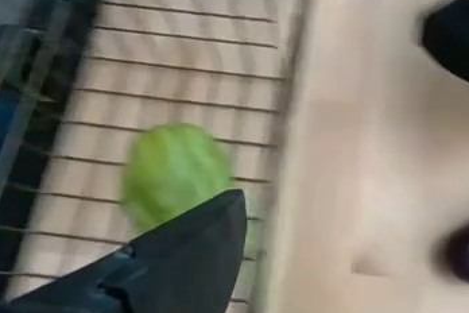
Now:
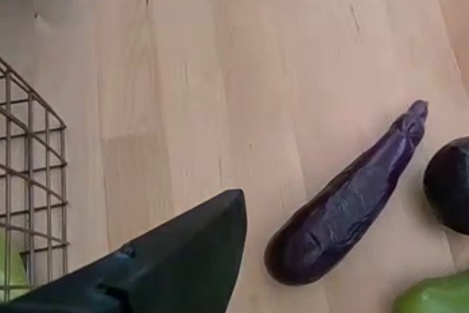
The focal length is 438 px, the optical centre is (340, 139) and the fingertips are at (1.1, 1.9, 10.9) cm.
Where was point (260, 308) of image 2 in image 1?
[423, 290]
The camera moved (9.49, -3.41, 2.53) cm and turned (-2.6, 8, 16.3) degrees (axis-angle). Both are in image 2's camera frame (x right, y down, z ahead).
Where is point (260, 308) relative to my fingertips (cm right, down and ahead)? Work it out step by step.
Match in image 1: (423, 290)
Lens distortion: small
Without the rotation = (423, 290) rotated by (2.6, -8, -16.3) degrees = (396, 246)
Parallax in x = 396 − 260 = 136 px
Pixels from centre = 396 − 340 = 56 px
Depth = (focal length × move right − pixels from centre × move ahead) / parallax = (438 × 9.49 − 56 × 2.53) / 136 = (4156.62 − 141.68) / 136 = 4014.94 / 136 = 29.5 cm
Right of the camera = (x − centre x) × depth / focal length = (260 − 340) × 29.5 / 438 = -5.4 cm
Down from the camera = (y − centre y) × depth / focal length = (308 − 139) × 29.5 / 438 = 11.4 cm
Offset = (right, down, depth) − fingertips = (-5.4, 11.4, 29.5) − (1.1, 1.9, 10.9) = (-6.5, 9.5, 18.6) cm
Between the fingers? no
